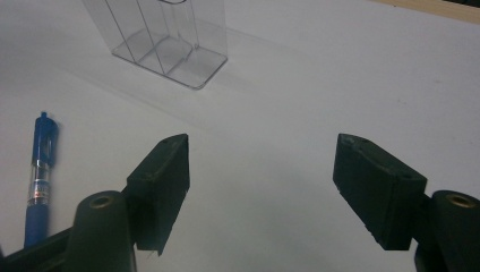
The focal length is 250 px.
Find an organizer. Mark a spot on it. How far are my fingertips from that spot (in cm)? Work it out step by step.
Where the fingertips would meet: pixel (259, 149), depth: about 11.2 cm
Organizer: pixel (164, 34), depth: about 20.2 cm
Ahead = object depth - fingertip depth = 20.2 - 11.2 = 9.0 cm
Right of the fingertips: about -7.0 cm
Down from the fingertips: about -9.0 cm
Total distance = sqrt(ahead^2 + right^2 + down^2) = sqrt(9.0^2 + (-7.0)^2 + (-9.0)^2) = 14.5 cm
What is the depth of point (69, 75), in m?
0.26
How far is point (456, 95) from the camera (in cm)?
23.0
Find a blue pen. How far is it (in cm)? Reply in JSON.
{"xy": [45, 126], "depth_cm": 21.4}
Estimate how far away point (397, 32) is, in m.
0.29
